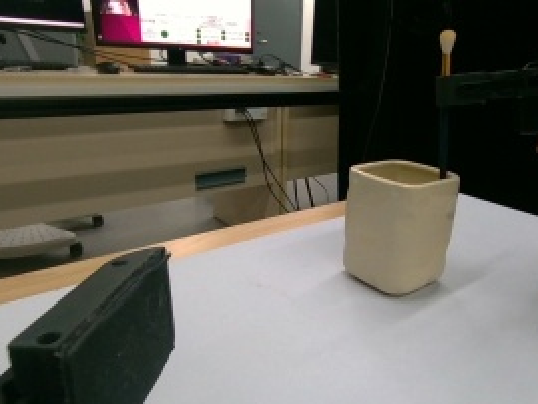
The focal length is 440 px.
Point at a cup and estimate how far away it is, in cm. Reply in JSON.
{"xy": [400, 199], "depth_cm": 36.1}
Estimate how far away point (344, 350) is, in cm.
32.7
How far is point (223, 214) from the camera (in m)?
2.250
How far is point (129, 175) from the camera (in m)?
1.439
